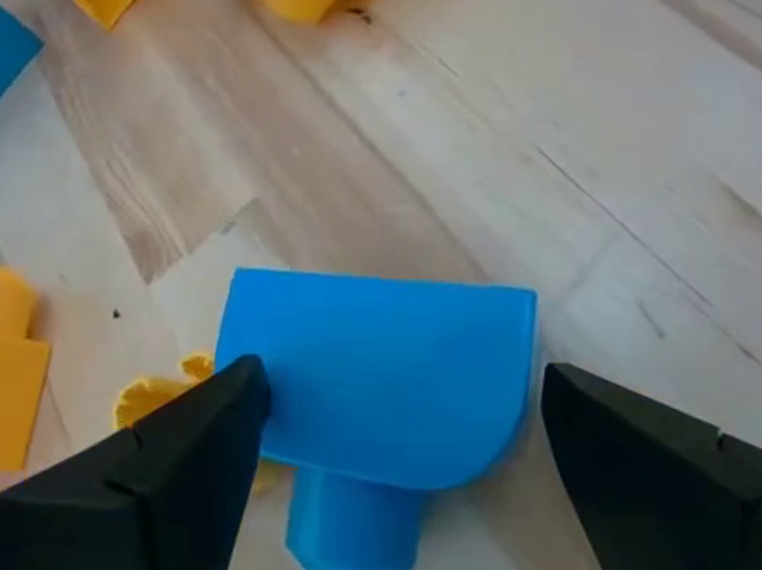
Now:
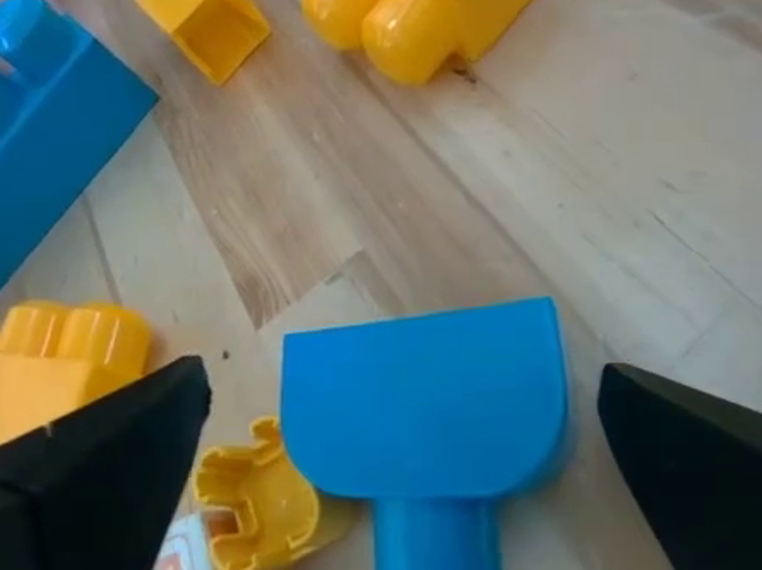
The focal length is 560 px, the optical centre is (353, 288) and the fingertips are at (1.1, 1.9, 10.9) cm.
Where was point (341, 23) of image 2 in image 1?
out of view
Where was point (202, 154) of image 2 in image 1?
[89, 102]
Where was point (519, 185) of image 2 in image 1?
[413, 126]
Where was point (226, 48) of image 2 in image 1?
out of view
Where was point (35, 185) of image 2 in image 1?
out of view
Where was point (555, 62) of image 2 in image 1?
out of view
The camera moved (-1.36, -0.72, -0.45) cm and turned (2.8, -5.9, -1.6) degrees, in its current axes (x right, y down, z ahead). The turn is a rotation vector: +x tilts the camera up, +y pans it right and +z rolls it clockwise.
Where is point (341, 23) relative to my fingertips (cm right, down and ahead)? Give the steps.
Same point in image 1: out of view, so can't triangulate
Depth by eye ≈ 18.2 cm
Right of the camera = (x − centre x) × depth / focal length = (341 − 353) × 18.2 / 560 = -0.4 cm
Down from the camera = (y − centre y) × depth / focal length = (23 − 288) × 18.2 / 560 = -8.6 cm
From the fingertips = (right, down, depth) − fingertips = (-0.4, -8.6, 18.2) − (1.1, 1.9, 10.9) = (-1.5, -10.5, 7.3) cm
Is that point where the fingertips would close? no
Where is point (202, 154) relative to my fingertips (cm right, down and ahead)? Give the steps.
Same point in image 1: (89, 102)
Lens distortion: small
Corrected for the turn = (89, 102) rotated by (-2.8, 5.9, 1.6) degrees = (164, 133)
Disparity in x = 164 − 202 = -38 px
Pixels from centre = 164 − 353 = -189 px
Depth = (focal length × move right − pixels from centre × move ahead) / disparity = (560 × (-1.36) − (-189) × (-0.45)) / (-38) = (-761.6 − 85.05) / (-38) = -846.65 / (-38) = 22.3 cm
Right of the camera = (x − centre x) × depth / focal length = (202 − 353) × 22.3 / 560 = -6.0 cm
Down from the camera = (y − centre y) × depth / focal length = (154 − 288) × 22.3 / 560 = -5.3 cm
From the fingertips = (right, down, depth) − fingertips = (-6.0, -5.3, 22.3) − (1.1, 1.9, 10.9) = (-7.1, -7.2, 11.4) cm
Is that point where the fingertips would close? no
